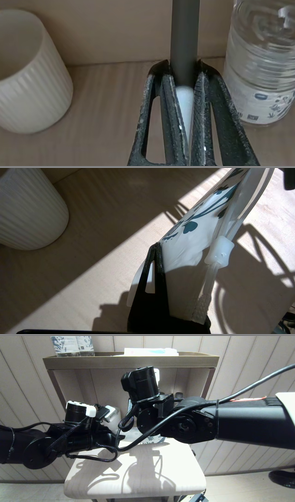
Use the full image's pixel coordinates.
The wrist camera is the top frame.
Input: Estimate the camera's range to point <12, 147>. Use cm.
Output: approximately 34.4 centimetres
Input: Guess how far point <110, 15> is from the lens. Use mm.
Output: approximately 335 millimetres
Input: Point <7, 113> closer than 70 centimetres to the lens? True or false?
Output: true
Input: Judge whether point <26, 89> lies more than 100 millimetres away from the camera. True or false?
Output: true
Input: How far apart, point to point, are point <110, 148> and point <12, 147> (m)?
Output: approximately 0.114 metres
